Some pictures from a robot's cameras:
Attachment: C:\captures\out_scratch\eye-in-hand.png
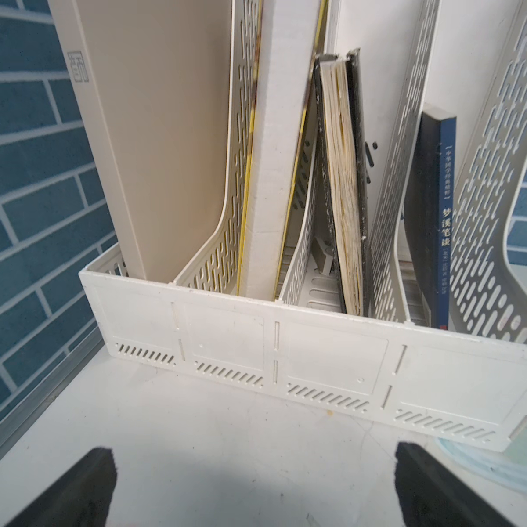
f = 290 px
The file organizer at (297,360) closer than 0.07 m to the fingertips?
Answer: No
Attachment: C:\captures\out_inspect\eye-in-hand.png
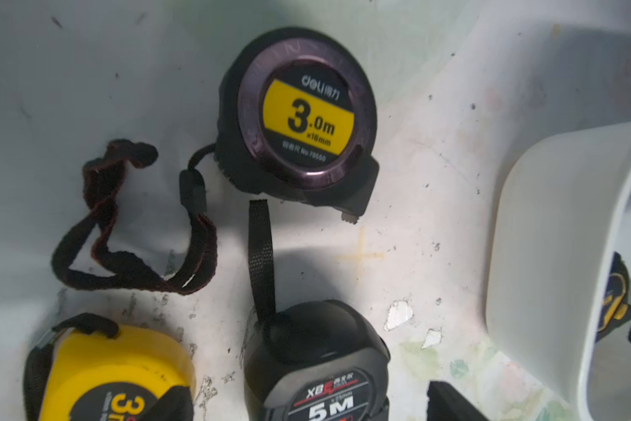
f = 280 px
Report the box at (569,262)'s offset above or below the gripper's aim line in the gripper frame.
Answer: 0.014 m up
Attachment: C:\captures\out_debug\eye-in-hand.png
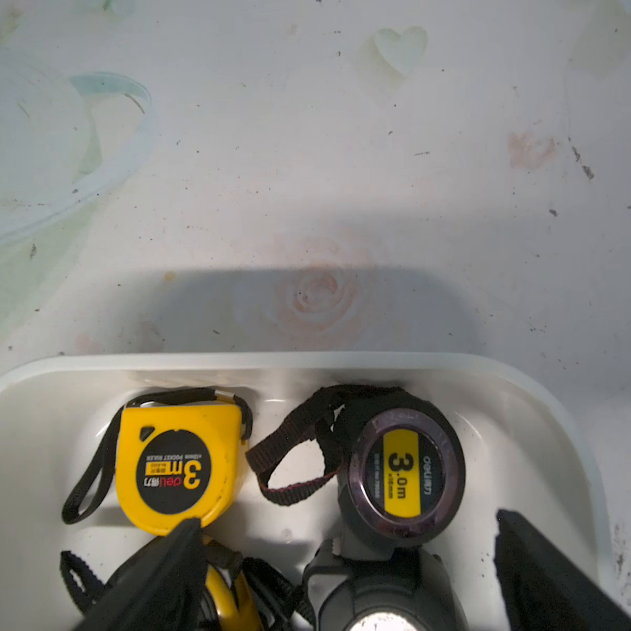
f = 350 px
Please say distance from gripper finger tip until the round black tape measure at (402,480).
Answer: Approx. 0.064 m
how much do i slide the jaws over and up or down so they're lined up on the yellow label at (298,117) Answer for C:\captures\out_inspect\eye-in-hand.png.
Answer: 0.003 m to the left; 0.075 m up
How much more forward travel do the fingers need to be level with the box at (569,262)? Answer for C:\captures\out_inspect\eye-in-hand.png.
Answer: Approx. 0.049 m
